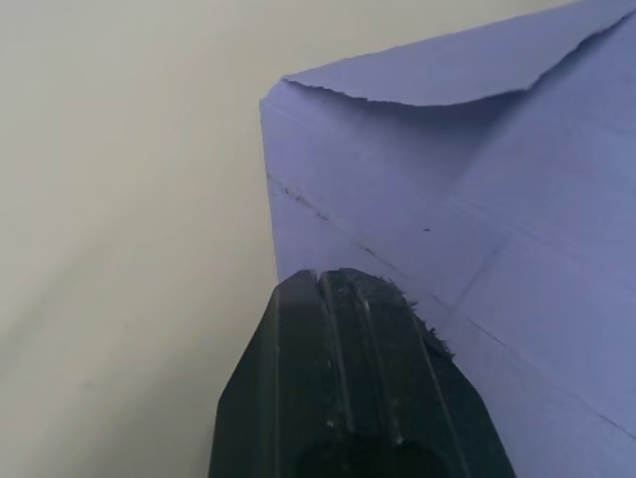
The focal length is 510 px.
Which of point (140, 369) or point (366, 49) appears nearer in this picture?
point (140, 369)

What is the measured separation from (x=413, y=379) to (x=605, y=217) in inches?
2.59

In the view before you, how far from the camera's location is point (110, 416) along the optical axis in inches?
3.47

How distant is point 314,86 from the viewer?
0.126 m

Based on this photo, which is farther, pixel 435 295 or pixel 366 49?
pixel 366 49

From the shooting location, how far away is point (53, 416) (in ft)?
0.290

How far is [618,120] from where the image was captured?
11.5cm

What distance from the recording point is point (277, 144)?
0.394ft

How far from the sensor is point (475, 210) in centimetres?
10.6

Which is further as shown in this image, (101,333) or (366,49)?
(366,49)

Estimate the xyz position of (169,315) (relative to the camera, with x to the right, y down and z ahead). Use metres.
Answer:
(-0.030, 0.015, 0.099)

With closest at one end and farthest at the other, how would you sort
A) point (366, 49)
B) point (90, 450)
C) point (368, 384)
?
1. point (368, 384)
2. point (90, 450)
3. point (366, 49)

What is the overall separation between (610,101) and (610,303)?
0.051 meters

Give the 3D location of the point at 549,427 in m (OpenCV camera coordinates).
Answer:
(0.037, 0.030, 0.083)

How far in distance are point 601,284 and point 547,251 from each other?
0.43 inches

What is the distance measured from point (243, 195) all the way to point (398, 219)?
0.117ft

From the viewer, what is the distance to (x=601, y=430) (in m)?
0.082

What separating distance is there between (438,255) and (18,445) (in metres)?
0.085

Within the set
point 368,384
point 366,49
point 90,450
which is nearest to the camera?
point 368,384

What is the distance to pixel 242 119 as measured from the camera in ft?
0.419

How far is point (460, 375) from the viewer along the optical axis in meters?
0.069

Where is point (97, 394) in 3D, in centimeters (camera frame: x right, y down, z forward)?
(-4.1, 2.9, 9.0)
